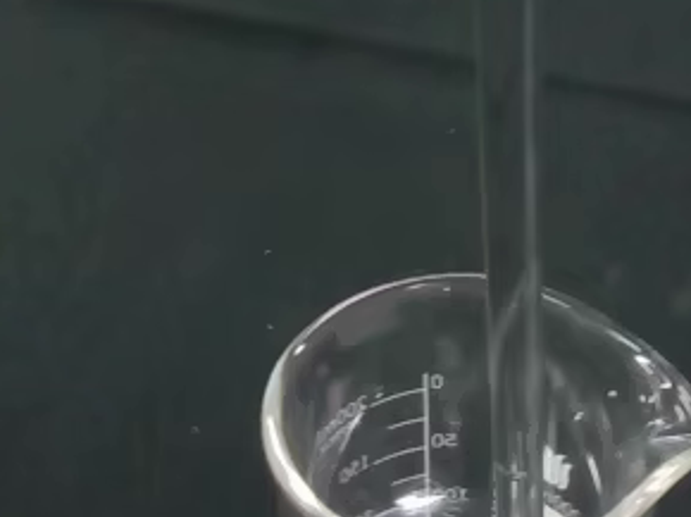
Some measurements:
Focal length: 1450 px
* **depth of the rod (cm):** 47
